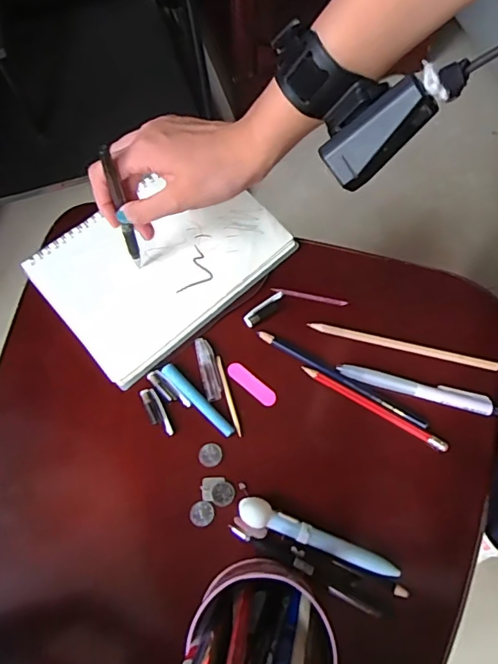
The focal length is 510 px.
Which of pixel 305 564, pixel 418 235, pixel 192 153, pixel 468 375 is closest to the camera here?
pixel 192 153

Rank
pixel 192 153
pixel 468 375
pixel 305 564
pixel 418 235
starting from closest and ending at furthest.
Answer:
1. pixel 192 153
2. pixel 305 564
3. pixel 468 375
4. pixel 418 235

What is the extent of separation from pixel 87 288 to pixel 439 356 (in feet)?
1.034

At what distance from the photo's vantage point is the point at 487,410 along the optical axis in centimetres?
41.8

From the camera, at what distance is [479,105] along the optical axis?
0.942m

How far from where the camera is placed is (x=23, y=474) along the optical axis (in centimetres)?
40.8

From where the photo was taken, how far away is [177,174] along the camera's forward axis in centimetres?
35.1

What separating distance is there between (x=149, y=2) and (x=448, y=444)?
1175 mm

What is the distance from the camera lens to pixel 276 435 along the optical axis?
1.385 ft

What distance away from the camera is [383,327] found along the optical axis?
0.448 meters

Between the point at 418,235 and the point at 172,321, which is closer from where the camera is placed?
the point at 172,321

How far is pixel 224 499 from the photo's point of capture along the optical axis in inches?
15.84

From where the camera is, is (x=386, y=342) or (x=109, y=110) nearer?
(x=386, y=342)

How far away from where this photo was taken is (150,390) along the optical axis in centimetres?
42.9

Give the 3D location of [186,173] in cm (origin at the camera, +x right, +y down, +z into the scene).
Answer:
(-4.3, -10.9, 34.9)

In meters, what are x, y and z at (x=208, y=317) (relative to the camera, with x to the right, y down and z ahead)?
(-0.036, -0.013, 0.451)

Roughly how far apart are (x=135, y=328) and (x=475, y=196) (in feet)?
2.697

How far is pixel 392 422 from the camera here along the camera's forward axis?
42.2cm

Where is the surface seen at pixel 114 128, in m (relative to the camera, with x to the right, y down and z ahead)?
(-0.292, -0.443, 1.102)

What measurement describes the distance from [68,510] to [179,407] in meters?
0.118

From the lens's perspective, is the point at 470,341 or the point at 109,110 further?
the point at 109,110

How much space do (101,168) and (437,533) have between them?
1.229ft

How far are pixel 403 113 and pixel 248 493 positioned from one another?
11.52 inches
